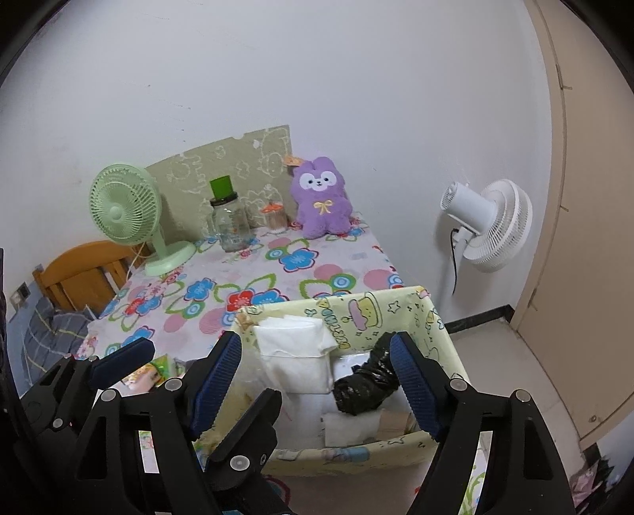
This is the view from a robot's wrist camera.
Question: For this image, determine the depth of the white floor fan at (491, 226). Tell me briefly.
Answer: Its depth is about 53.6 cm.

Question: So how far away from us is the purple plush bunny at (320, 201) in this picture? Tell me briefly.
Answer: Somewhere near 56.6 cm.

Question: what depth is the yellow cartoon-print fabric bin at (357, 313) at
Tell me briefly.
Answer: About 24.6 cm.

Question: which of pixel (170, 340) and the crumpled black bag at (364, 384) does the camera see from farther away
Tell me briefly.
Answer: Pixel (170, 340) is the farther one.

Question: depth of pixel (344, 291) relative to pixel (439, 401), how much more
Tell me briefly.
Answer: Around 34.1 cm deeper.

Question: Is pixel (300, 117) in front of pixel (436, 175), as seen from the camera? Reply YES or NO.
Answer: YES

Question: does the camera sit more than 40 cm from pixel (419, 75)
Reply YES or NO.
Answer: YES

Question: How far apart are the crumpled black bag at (364, 384) and pixel (419, 75) in real space, point to point? Tell me briefly.
Answer: About 78.2 cm apart.

